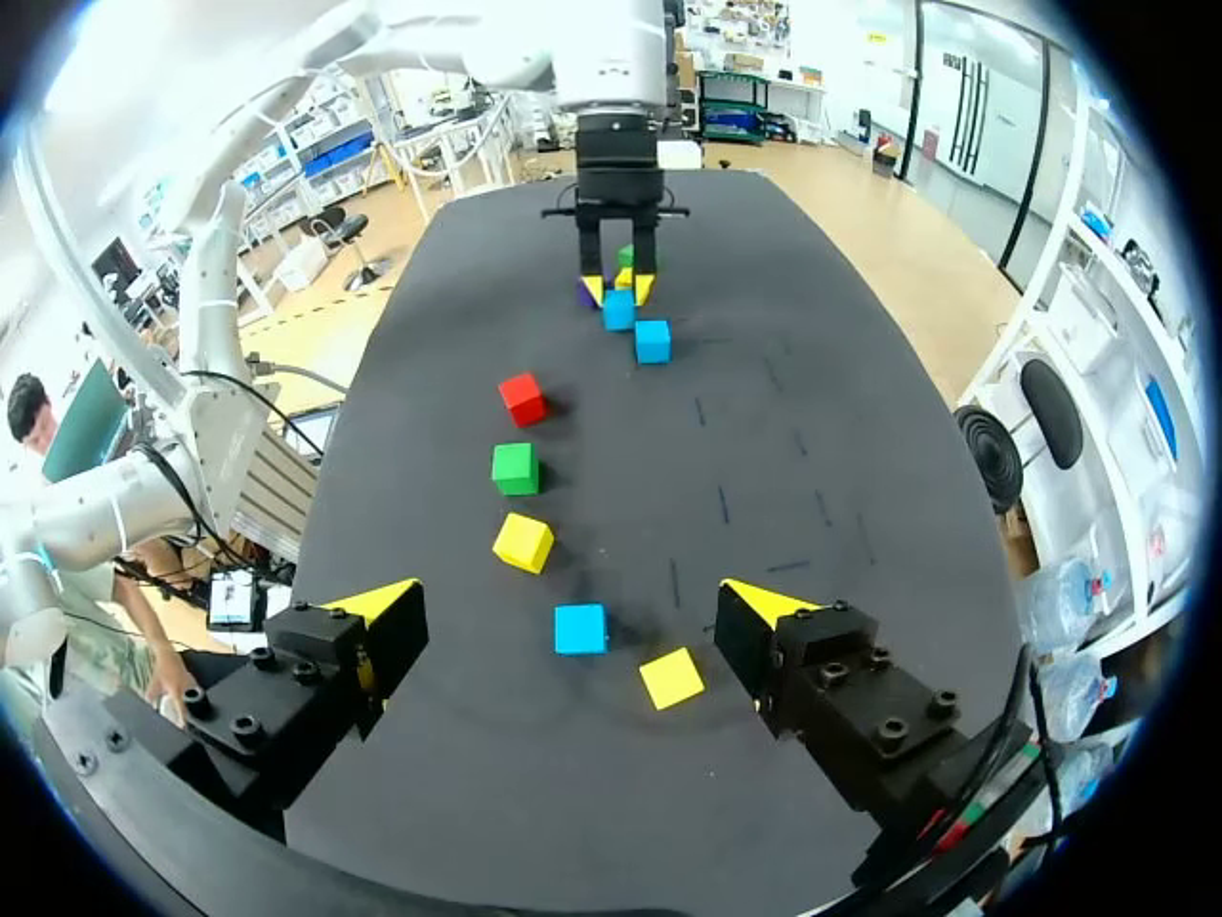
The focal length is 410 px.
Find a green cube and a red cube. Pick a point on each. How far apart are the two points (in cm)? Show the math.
Green cube: pixel (516, 463), depth ≈ 30.2 cm
Red cube: pixel (520, 392), depth ≈ 34.0 cm
Offset across the image ≈ 5.9 cm
Depth offset = 34.0 - 30.2 = 3.8 cm
Distance = sqrt(offset across the image^2 + depth offset^2) = sqrt(5.9^2 + 3.8^2) = 7.0 cm
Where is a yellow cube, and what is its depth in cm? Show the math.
Location: (524, 543)
Edge pixels: (514, 566), (533, 520)
Size in pixels = sqrt((533 - 514)^2 + (566 - 520)^2) = 50 px
Actual size ≈ 3.4 cm
Depth = focal length * actual size / size in pixels = 410 * 3.4 / 50 = 27.9 cm
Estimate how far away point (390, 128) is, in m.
2.581
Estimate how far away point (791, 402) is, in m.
0.337
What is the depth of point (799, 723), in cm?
5.5
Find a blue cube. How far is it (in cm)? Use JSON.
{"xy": [579, 621], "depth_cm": 23.2}
